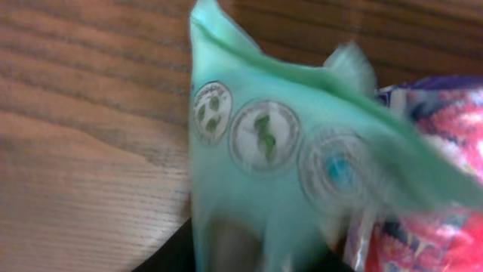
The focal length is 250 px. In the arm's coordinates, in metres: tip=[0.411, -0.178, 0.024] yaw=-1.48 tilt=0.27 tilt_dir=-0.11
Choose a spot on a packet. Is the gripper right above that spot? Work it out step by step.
Packet: pixel (430, 242)
Where the gripper would land: (241, 223)
Gap right in the image ≈ 0.062 m
Gap up in the image ≈ 0.001 m
Image right, in the arm's axes = (cos(yaw), sin(yaw)) = (cos(-1.48), sin(-1.48)) = (0.091, -0.996)
Image up, in the arm's axes = (-sin(yaw), cos(yaw)) = (0.996, 0.091)
Move = gap right × image right + gap up × image up = 0.062 × (0.091, -0.996) + 0.001 × (0.996, 0.091) = (0.007, -0.062) m
Target = tip + move = (0.411, -0.178) + (0.007, -0.062) = (0.418, -0.240) m
Distance to move = √(0.007² + (-0.062)²) = 0.062 m
Lined up (within 0.02 m)? 0.062 ≥ 0.02, so no
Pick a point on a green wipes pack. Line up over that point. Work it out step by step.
Green wipes pack: pixel (306, 155)
Where the gripper would land: (241, 223)
Gap right in the image ≈ 0.021 m
Gap up in the image ≈ 0.030 m
Image right, in the arm's axes = (cos(yaw), sin(yaw)) = (cos(-1.48), sin(-1.48)) = (0.091, -0.996)
Image up, in the arm's axes = (-sin(yaw), cos(yaw)) = (0.996, 0.091)
Move = gap right × image right + gap up × image up = 0.021 × (0.091, -0.996) + 0.030 × (0.996, 0.091) = (0.032, -0.018) m
Target = tip + move = (0.411, -0.178) + (0.032, -0.018) = (0.443, -0.196) m
Distance to move = √(0.032² + (-0.018)²) = 0.037 m
Lined up to begin with (within 0.02 m)? 0.037 ≥ 0.02, so no
